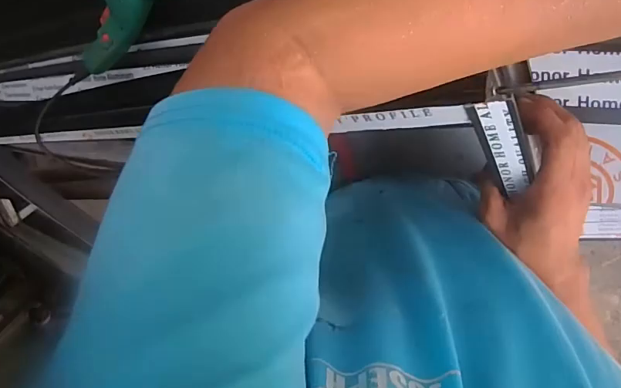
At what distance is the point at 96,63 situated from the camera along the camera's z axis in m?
0.62

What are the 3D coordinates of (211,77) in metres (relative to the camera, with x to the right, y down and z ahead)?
(-0.044, -0.050, 0.201)

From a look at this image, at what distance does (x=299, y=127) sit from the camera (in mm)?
194

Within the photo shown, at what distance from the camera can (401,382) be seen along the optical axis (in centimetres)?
20.5

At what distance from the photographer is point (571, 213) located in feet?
1.05

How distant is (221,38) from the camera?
0.21 meters

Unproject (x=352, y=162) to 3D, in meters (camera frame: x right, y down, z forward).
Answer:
(0.058, -0.044, 0.649)

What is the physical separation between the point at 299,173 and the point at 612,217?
1.35 meters

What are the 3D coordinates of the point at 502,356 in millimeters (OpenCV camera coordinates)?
(102, 93, 238)

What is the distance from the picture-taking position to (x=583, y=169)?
0.31 meters

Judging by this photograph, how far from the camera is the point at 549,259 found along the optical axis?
13.42 inches

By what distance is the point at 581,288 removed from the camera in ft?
1.22

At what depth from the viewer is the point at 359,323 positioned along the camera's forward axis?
25.9 centimetres
